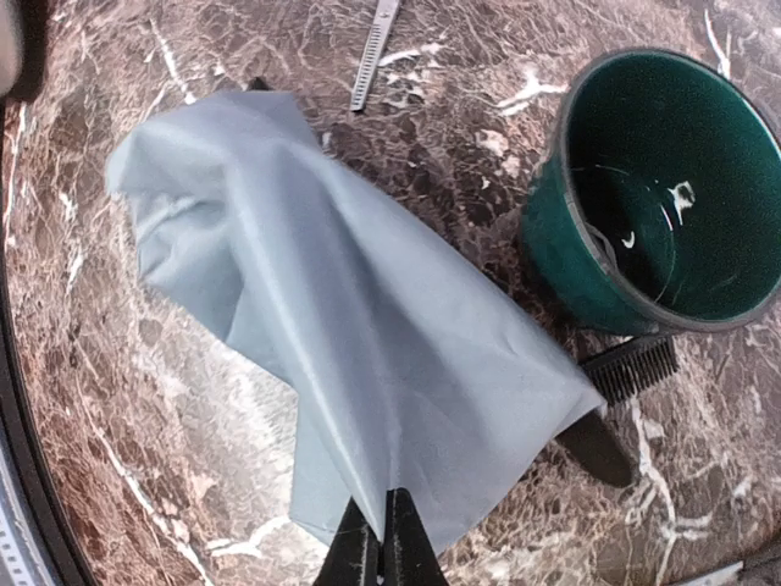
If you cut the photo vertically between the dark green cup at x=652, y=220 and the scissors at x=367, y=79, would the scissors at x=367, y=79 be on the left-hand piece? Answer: yes
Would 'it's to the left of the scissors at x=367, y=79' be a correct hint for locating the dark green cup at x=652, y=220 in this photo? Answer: no
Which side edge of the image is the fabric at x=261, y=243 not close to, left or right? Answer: right
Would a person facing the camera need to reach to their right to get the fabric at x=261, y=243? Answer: yes
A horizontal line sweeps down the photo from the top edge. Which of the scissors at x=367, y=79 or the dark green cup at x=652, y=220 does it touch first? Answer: the scissors
